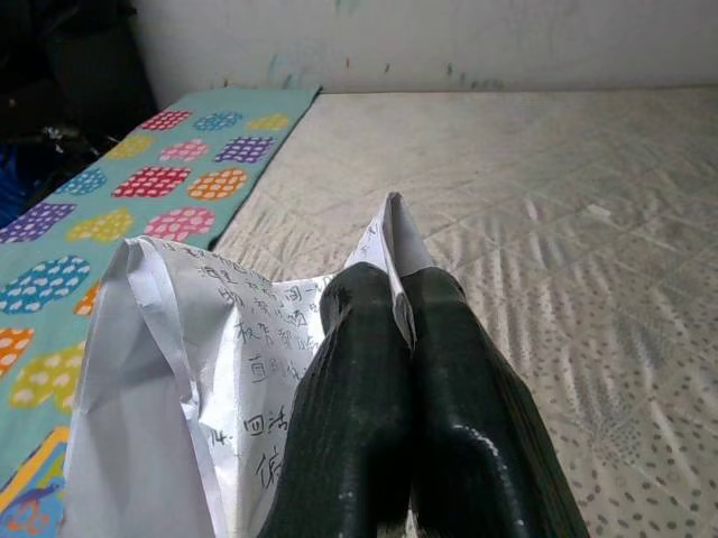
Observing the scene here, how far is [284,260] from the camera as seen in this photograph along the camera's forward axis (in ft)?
2.439

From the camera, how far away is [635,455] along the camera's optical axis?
44.7 centimetres

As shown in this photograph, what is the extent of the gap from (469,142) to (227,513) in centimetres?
104.8

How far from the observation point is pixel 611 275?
65.7 cm

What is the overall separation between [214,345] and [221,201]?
2.792 ft

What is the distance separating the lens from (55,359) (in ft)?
1.999

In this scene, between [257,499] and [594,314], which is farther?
[594,314]

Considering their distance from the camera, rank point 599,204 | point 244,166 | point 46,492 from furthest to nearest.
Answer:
point 244,166 > point 599,204 > point 46,492

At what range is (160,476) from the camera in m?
0.087

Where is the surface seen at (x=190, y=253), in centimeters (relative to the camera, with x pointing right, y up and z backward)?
(-3.7, 0.3, -10.3)

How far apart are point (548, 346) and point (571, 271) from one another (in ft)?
0.530

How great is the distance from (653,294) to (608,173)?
14.06 inches

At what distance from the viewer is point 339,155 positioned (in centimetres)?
103.5

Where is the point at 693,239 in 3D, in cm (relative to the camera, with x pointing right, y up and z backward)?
(52.8, 4.4, -71.2)

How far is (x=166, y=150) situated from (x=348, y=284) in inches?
45.14

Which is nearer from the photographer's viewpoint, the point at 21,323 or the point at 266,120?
the point at 21,323

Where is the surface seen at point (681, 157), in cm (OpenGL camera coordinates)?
(65.5, 22.2, -91.6)

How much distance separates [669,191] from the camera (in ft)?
2.704

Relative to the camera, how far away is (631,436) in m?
0.462

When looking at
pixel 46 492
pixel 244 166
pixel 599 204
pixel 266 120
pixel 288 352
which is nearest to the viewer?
pixel 288 352

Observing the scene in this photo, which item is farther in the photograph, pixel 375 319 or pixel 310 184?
pixel 310 184

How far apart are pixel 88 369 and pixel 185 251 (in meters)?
0.031

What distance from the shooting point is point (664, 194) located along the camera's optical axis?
81.5 cm
